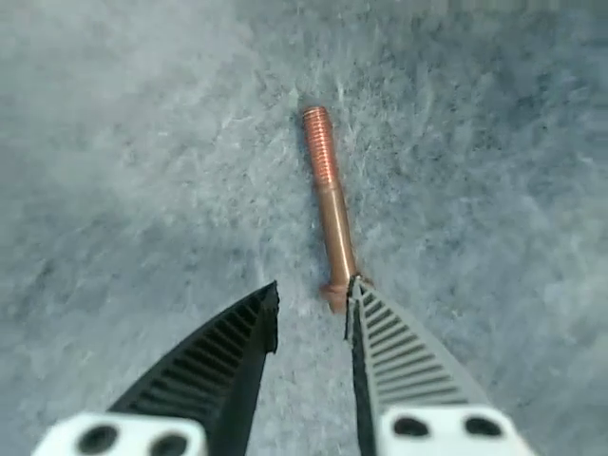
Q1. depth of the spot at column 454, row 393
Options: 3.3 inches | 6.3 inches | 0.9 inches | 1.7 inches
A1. 3.3 inches

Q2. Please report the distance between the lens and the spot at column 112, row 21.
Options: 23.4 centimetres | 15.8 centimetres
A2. 15.8 centimetres

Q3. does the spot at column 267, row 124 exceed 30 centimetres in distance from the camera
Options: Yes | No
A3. No

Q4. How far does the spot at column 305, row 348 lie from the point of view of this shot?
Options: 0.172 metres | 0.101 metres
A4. 0.172 metres

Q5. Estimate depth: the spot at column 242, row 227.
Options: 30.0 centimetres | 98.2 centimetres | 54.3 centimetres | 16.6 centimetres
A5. 16.6 centimetres

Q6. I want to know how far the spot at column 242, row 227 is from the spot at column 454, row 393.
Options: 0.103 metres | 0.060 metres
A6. 0.103 metres

